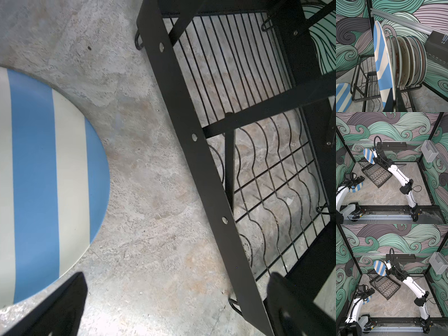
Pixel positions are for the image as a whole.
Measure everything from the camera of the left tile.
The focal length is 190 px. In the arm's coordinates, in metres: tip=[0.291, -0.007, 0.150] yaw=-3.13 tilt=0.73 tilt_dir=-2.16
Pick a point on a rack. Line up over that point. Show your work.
Rack: at (188, 116)
Going straight down, the gripper lands at: (122, 230)
Gap right in the image ≈ 0.053 m
Gap up in the image ≈ 0.115 m
Image right, in the arm's axes = (cos(yaw), sin(yaw)) = (cos(-3.13), sin(-3.13)) = (-1.000, -0.012)
Image up, in the arm's axes = (-sin(yaw), cos(yaw)) = (0.012, -1.000)
Move = gap right × image right + gap up × image up = 0.053 × (-1.000, -0.012) + 0.115 × (0.012, -1.000) = (-0.052, -0.116) m
Goal = tip + move = (0.291, -0.007) + (-0.052, -0.116) = (0.239, -0.123) m
Length of the move = √((-0.052)² + (-0.116)²) = 0.127 m
Lined up before moving (within 0.02 m)? 0.127 ≥ 0.02, so no
